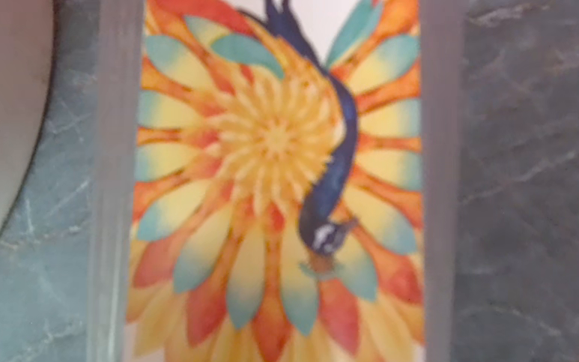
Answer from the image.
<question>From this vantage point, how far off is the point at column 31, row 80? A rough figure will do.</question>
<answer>About 13cm.</answer>
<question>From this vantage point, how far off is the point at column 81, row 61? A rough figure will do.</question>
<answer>About 15cm.</answer>
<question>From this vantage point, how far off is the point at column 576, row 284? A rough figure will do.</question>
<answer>About 13cm.</answer>
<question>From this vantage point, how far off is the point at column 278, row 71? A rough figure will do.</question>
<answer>About 7cm.</answer>
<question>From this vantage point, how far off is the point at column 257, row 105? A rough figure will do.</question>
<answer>About 7cm.</answer>
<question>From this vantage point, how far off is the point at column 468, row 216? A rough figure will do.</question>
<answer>About 14cm.</answer>
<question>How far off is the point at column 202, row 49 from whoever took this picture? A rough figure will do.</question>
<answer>7cm.</answer>
